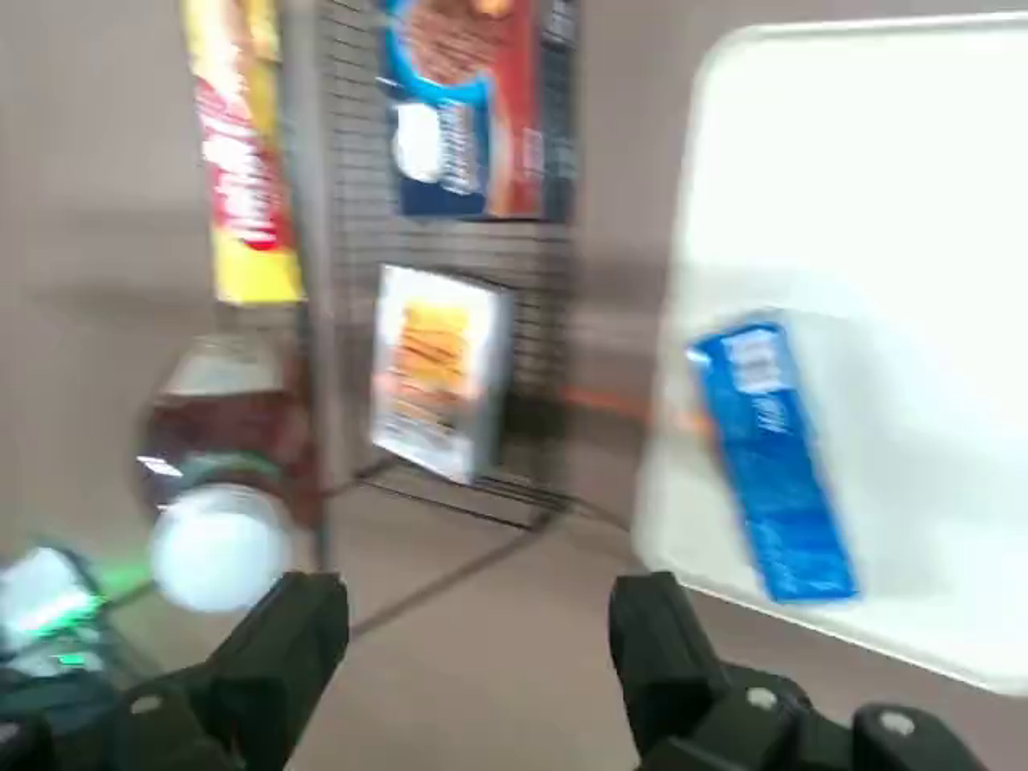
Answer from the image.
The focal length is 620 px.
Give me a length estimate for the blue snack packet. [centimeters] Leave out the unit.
17.7
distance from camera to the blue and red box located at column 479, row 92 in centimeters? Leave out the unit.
41.4
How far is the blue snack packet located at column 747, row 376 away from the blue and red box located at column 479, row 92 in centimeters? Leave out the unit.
25.5
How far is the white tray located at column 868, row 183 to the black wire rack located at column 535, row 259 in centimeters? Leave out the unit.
23.1
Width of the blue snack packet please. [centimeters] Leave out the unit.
4.9
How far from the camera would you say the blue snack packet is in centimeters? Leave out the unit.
37.0
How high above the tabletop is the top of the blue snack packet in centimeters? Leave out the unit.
5.8
